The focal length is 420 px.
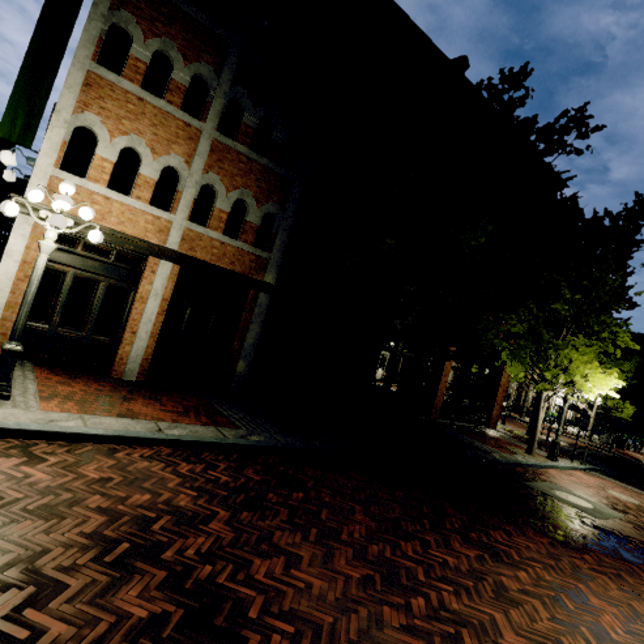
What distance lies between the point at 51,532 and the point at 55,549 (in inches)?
11.2

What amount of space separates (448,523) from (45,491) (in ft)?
20.5

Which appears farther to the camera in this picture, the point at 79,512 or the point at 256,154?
the point at 256,154

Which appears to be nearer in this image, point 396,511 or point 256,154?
point 396,511

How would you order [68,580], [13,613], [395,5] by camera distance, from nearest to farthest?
1. [13,613]
2. [68,580]
3. [395,5]

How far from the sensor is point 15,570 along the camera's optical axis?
365cm

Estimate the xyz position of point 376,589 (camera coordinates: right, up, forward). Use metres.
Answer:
(0.63, -3.02, 4.93)

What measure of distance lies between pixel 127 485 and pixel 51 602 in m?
2.21

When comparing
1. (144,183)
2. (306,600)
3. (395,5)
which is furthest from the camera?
(395,5)

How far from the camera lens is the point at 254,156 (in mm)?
11481

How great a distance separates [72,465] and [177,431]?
2.16 meters

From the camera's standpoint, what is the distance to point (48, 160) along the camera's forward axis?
871cm

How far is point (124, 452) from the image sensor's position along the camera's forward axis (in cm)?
656

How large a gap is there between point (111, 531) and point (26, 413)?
3178mm

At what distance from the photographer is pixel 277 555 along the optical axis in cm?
502

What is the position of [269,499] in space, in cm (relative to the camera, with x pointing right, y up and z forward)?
(-78, -263, 643)

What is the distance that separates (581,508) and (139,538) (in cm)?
1162

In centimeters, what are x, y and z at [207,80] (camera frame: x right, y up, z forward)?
(-298, 631, 1052)

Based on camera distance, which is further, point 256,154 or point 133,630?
point 256,154

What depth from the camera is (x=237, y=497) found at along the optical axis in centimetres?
620

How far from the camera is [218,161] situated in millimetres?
11013

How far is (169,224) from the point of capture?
10.5 metres

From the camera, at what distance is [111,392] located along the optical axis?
9031 mm
